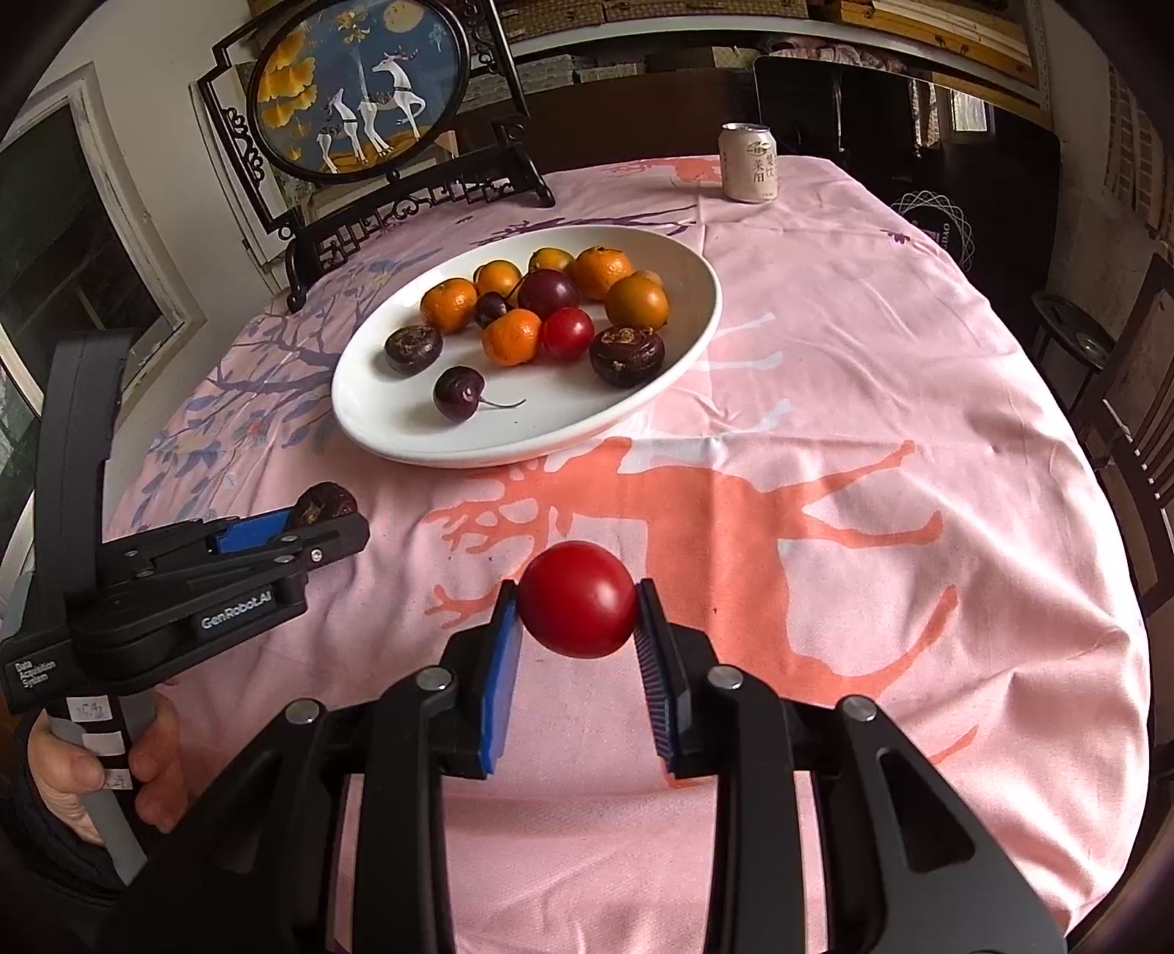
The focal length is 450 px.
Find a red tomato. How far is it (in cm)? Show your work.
Location: (577, 594)
Opposite edges: (518, 599), (635, 599)
Size in pixels = 635 - 518 = 117 px
Physical size ≈ 3.0 cm
Depth = focal length × physical size / size in pixels = 450 × 3.0 / 117 = 11.5 cm
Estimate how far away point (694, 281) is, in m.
0.26
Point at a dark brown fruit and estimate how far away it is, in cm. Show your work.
Location: (625, 356)
Opposite edges: (590, 357), (664, 357)
Size in pixels = 664 - 590 = 74 px
Physical size ≈ 3.9 cm
Depth = focal length × physical size / size in pixels = 450 × 3.9 / 74 = 23.7 cm
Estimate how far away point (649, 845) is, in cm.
10.8
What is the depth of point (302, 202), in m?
1.16
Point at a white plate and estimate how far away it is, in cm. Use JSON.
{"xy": [389, 412], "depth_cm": 26.5}
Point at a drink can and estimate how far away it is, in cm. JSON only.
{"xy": [748, 153], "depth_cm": 36.1}
